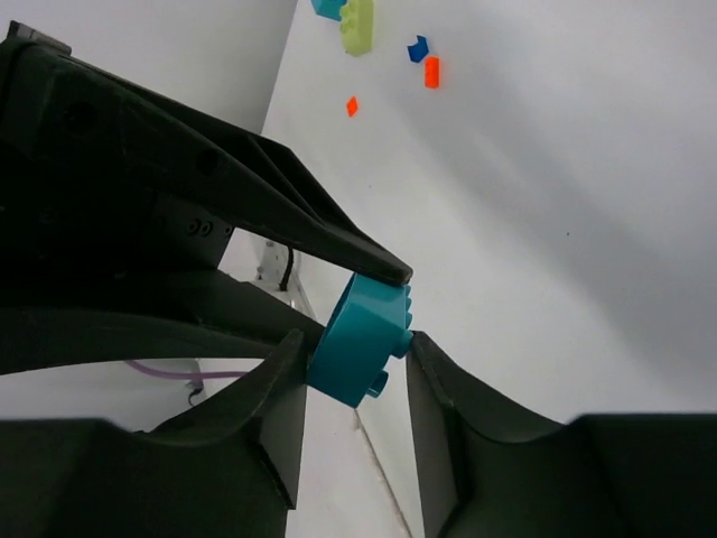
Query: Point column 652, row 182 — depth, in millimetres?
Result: 245 mm, roughly.
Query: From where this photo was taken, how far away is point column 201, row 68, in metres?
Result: Close to 0.692 m.
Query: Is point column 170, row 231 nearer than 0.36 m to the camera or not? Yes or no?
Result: yes
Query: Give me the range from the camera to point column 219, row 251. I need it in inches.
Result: Point column 219, row 251 sits about 7.5 in away.
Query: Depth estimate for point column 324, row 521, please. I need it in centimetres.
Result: Depth: 60.4 cm.
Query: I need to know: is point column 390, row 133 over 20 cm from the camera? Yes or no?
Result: yes
